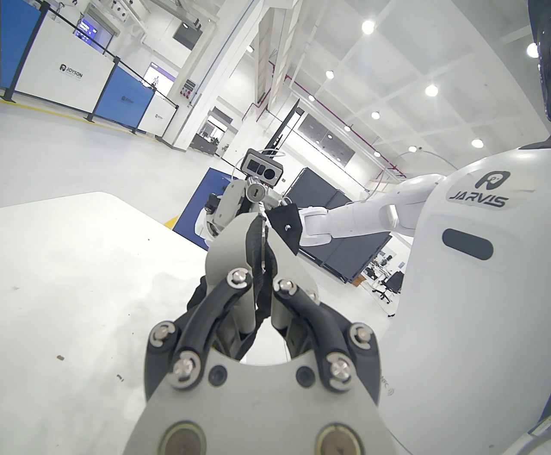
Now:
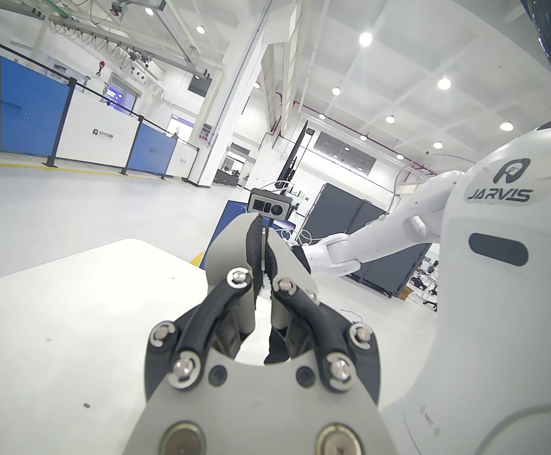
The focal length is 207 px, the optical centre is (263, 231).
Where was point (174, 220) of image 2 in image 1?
[144, 181]
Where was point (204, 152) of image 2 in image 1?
[184, 112]
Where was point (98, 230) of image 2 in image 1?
[57, 179]
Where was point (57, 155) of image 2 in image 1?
[17, 88]
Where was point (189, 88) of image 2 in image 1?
[175, 37]
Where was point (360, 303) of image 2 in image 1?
[318, 285]
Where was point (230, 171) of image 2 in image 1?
[208, 138]
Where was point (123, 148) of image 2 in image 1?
[93, 91]
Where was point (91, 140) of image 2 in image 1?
[57, 76]
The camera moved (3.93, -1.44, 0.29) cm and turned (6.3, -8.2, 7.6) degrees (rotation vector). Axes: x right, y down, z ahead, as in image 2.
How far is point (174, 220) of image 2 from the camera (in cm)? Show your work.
Match in image 1: (144, 181)
Lens distortion: small
Without the rotation = (144, 181) rotated by (-6.3, 8.2, -7.6) degrees = (179, 220)
Parallax in x = 179 - 174 = 5 px, too small to triangulate
Depth by eye ≈ 288.5 cm
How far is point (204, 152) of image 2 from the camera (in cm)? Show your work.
Match in image 1: (184, 112)
Lens distortion: small
Without the rotation = (184, 112) rotated by (-6.3, 8.2, -7.6) degrees = (207, 153)
Parallax in x = 207 - 204 = 3 px, too small to triangulate
Depth by eye ≈ 535.5 cm
